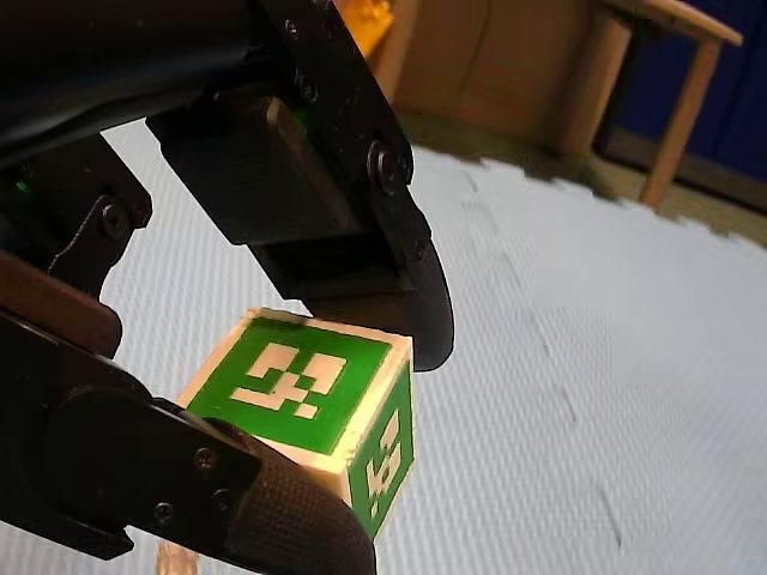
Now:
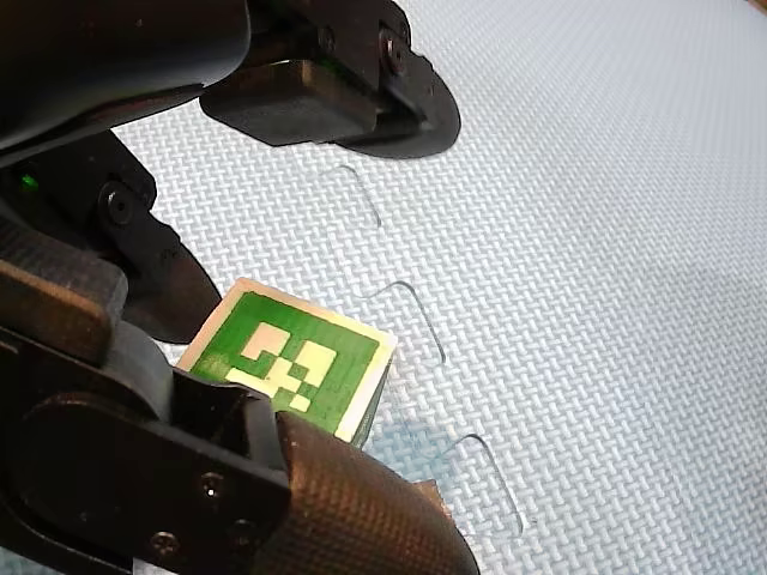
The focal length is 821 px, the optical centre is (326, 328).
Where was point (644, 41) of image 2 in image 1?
out of view
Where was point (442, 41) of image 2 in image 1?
[657, 344]
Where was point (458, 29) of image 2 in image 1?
[670, 333]
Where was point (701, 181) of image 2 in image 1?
out of view
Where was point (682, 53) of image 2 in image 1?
out of view
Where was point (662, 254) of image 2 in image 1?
out of view
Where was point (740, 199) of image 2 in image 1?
out of view
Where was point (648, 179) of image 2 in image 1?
out of view
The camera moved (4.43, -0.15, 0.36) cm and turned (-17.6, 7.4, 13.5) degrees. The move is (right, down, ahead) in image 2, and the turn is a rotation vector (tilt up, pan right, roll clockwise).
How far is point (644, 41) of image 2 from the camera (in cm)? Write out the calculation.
Match in image 1: out of view, so can't triangulate
Depth ≈ 42.8 cm
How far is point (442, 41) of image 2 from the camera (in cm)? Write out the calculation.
Match in image 1: (657, 344)
Lens distortion: too large to triangulate
Depth ≈ 37.5 cm
